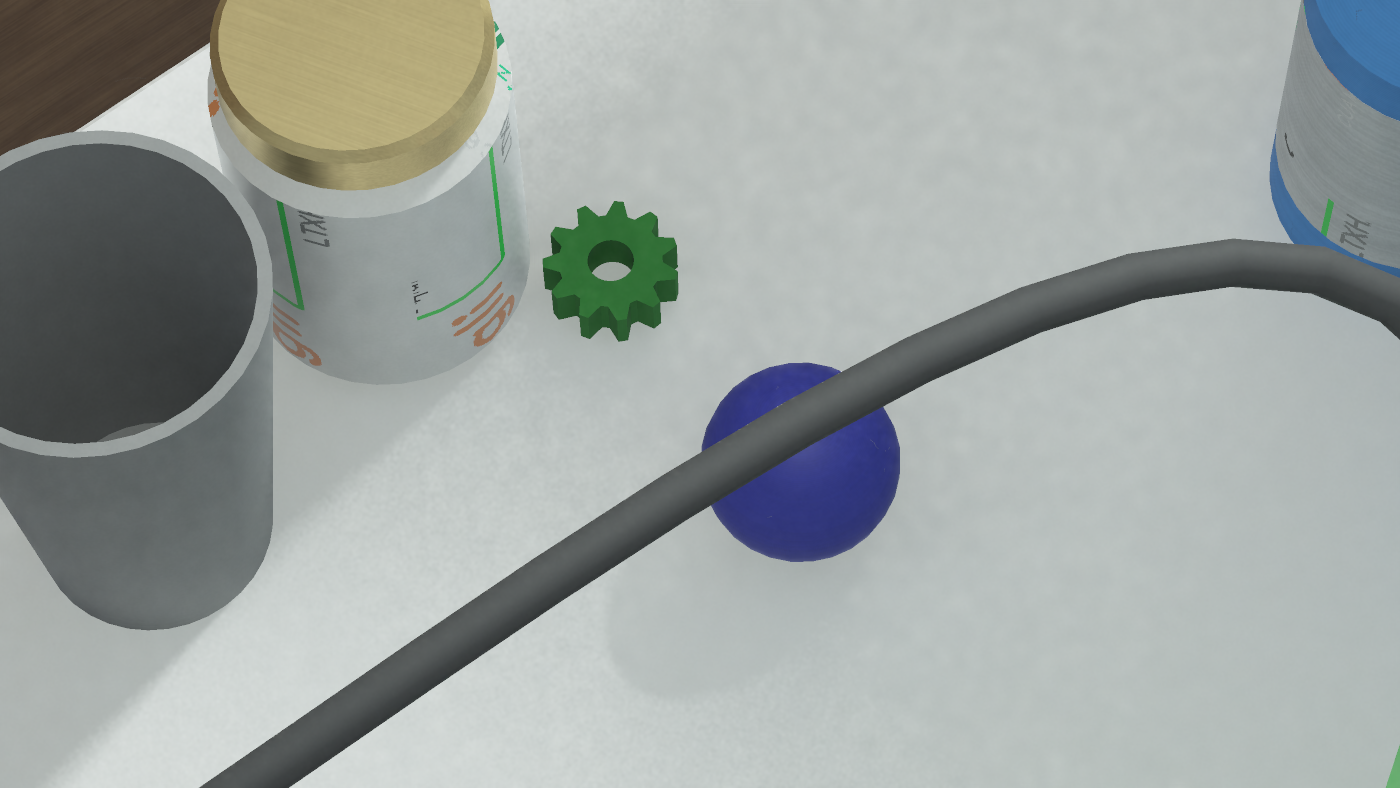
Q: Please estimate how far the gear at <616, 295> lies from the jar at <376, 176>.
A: Around 9.7 centimetres.
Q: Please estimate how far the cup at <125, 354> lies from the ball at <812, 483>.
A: Around 15.1 centimetres.
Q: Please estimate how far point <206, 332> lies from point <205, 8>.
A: Around 64.1 centimetres.
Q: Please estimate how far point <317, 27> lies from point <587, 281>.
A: Around 10.6 centimetres.
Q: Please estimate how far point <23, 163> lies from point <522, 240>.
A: Around 12.8 centimetres.
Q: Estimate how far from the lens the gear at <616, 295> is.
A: Around 99.2 centimetres.
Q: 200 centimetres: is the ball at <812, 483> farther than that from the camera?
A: No.
